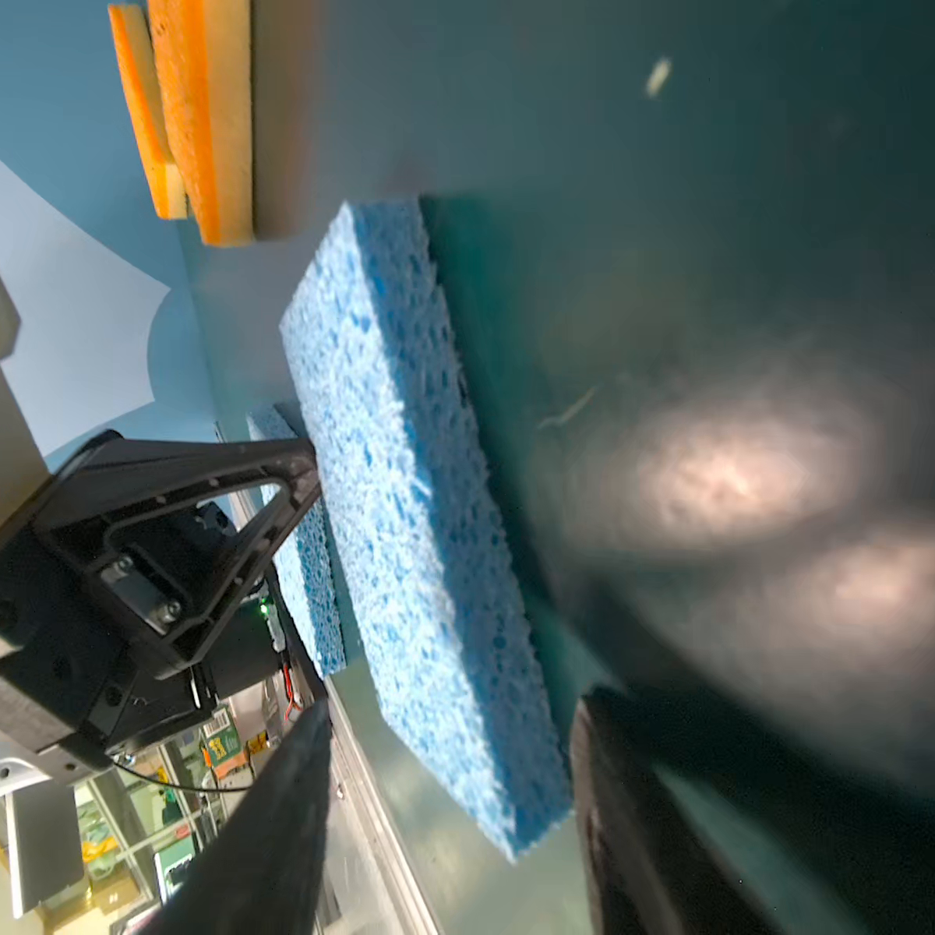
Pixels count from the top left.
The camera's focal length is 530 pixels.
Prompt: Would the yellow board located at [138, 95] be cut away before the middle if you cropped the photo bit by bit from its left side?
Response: Yes

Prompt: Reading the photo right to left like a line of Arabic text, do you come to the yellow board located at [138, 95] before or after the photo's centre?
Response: After

